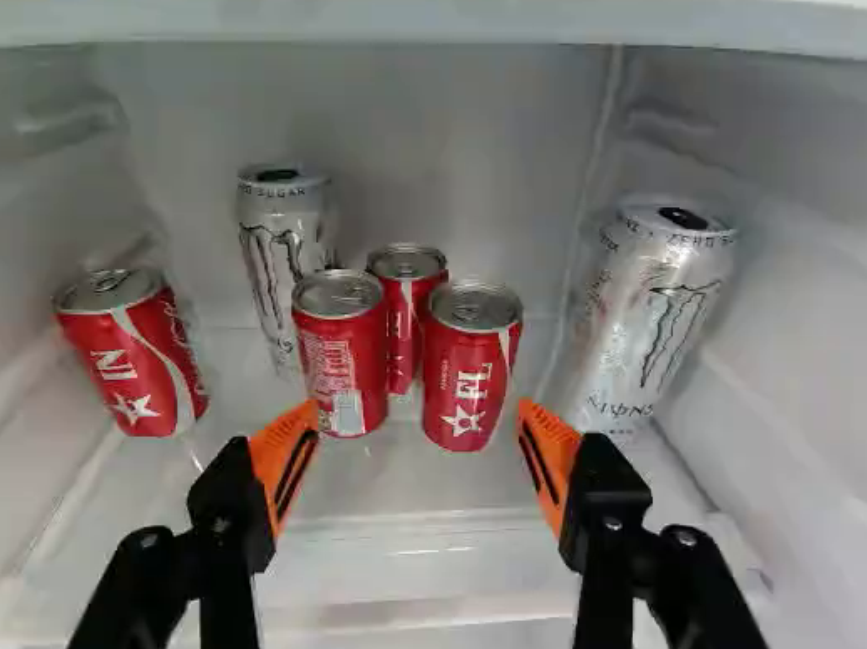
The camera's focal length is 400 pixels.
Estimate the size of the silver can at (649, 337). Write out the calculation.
Actual span ~ 13.6 cm
Endpoints: (632, 430), (675, 199)
Span in the image = sqrt((675 - 632)**2 + (430 - 199)**2) = 235 px
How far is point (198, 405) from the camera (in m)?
0.277
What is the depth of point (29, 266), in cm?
21.4
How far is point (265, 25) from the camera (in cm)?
7.5
